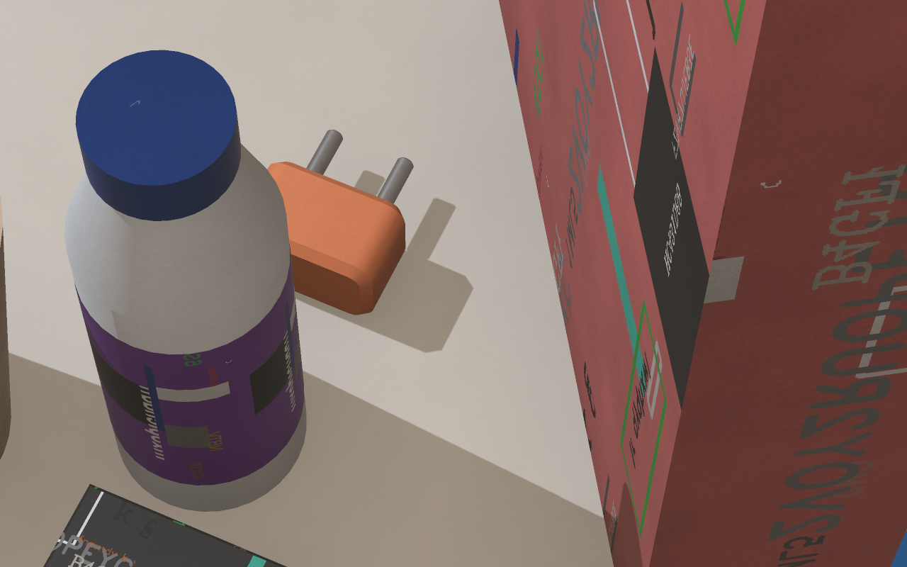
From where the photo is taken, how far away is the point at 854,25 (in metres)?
0.337

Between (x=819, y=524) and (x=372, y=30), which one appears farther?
(x=372, y=30)

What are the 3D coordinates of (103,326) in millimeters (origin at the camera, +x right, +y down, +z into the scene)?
(-71, 9, 496)

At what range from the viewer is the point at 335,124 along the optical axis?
615 mm

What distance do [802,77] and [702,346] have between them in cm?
8.1

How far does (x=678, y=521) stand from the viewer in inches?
19.07

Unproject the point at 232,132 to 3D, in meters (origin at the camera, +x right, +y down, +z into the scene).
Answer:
(-0.041, -0.028, 0.457)

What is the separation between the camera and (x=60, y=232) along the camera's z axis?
60.0 centimetres

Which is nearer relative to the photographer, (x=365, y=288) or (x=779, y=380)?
(x=779, y=380)

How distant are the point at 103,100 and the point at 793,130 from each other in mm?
154

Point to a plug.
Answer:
(341, 230)

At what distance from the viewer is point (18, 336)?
586mm

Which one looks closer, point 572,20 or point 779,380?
point 779,380

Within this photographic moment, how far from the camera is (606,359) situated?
0.525 meters

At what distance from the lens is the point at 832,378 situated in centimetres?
43.7

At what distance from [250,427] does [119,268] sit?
0.069 metres

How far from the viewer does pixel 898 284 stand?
16.08 inches

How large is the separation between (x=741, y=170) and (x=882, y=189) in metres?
0.026
